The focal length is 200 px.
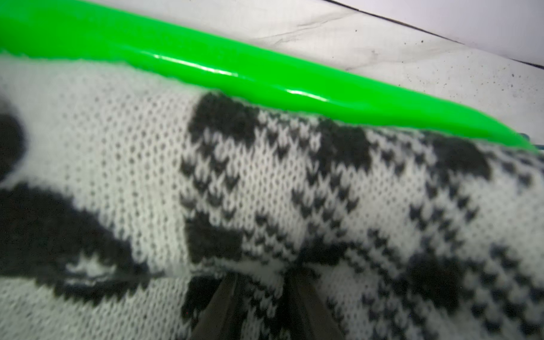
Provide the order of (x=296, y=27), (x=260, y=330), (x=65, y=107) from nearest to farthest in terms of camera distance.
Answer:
1. (x=65, y=107)
2. (x=260, y=330)
3. (x=296, y=27)

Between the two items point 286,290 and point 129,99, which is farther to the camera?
point 286,290

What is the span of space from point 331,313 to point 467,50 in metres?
0.320

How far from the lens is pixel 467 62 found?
239mm

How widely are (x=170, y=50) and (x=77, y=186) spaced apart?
5.4 cm

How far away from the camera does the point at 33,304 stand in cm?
7.1

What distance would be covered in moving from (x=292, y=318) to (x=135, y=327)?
0.062 meters

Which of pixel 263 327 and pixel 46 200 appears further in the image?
pixel 263 327

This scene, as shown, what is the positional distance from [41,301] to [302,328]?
0.096 metres

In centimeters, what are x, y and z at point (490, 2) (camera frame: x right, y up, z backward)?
(23.4, 16.8, -22.1)

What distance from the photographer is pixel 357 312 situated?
3.48 inches

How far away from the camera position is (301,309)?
0.072 m

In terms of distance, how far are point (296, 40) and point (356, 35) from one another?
0.071 meters

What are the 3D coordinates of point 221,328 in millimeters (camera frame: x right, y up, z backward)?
(-16, -46, -63)

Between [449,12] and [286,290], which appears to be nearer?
[286,290]

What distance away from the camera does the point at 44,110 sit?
57mm

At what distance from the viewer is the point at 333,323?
0.064 m

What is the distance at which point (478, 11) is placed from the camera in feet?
0.750

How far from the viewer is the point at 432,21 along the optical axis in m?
0.237

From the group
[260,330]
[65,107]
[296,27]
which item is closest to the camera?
[65,107]

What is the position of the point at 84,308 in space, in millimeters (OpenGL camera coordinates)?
(-73, -50, -76)

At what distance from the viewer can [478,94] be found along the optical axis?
230 millimetres

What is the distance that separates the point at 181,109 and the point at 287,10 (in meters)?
0.207
